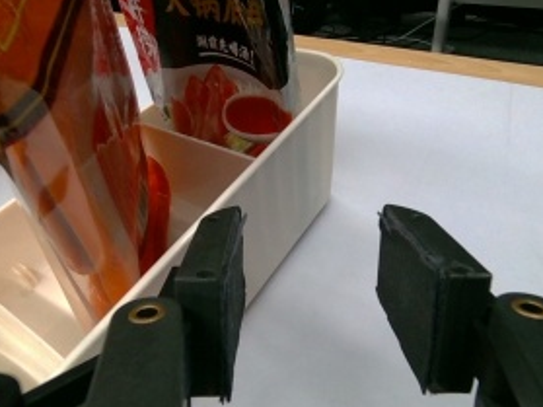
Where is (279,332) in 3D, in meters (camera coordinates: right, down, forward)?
(0.004, 0.067, 0.217)

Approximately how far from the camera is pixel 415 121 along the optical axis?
0.334 m

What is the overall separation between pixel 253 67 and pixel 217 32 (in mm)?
27

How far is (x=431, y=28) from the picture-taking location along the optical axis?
190.0 centimetres

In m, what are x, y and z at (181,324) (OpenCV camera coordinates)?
(-0.014, 0.019, 0.065)

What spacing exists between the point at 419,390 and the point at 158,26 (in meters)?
0.225

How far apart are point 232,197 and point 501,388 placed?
0.114 metres

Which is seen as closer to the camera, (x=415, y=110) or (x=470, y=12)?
(x=415, y=110)

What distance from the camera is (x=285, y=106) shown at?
0.623 feet

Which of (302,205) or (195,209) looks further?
(195,209)

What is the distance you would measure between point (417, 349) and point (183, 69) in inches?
7.79

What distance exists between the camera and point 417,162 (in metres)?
0.300

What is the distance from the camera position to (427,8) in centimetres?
199.4

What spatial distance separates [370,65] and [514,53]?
1.619 m

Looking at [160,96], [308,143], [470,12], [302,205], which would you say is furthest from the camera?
[470,12]

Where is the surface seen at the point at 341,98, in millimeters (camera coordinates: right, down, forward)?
(62, -92, 372)

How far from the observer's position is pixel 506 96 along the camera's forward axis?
34.7 cm

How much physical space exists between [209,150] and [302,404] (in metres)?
0.138

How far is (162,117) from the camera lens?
283mm

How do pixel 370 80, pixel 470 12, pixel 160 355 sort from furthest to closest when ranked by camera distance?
pixel 470 12 > pixel 370 80 > pixel 160 355

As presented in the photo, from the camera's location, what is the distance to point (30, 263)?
251 millimetres

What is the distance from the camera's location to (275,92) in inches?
7.51

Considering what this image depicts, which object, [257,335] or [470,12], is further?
[470,12]
